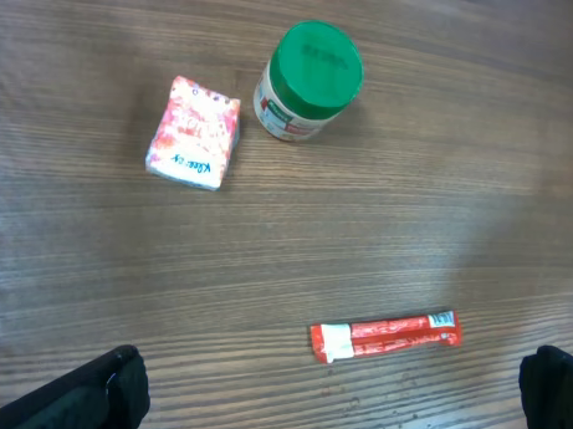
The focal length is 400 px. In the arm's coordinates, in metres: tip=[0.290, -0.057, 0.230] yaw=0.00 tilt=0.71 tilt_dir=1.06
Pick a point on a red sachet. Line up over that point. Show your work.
Red sachet: at (343, 341)
Where the gripper would land: (218, 307)
Gap right in the picture: about 0.105 m
Gap up in the picture: about -0.029 m
Picture right, in the arm's axes = (cos(yaw), sin(yaw)) = (cos(0.00), sin(0.00)) = (1.000, 0.000)
Picture up, in the arm's axes = (-sin(yaw), cos(yaw)) = (0.000, 1.000)
Move = gap right * picture right + gap up * picture up = 0.105 * (1.000, 0.000) + (-0.029) * (0.000, 1.000) = (0.105, -0.029) m
Target = tip + move = (0.290, -0.057) + (0.105, -0.029) = (0.395, -0.086) m
Distance to move = sqrt(0.105^2 + (-0.029)^2) = 0.109 m
Lined up to begin with (within 0.02 m)? 0.109 >= 0.02, so no
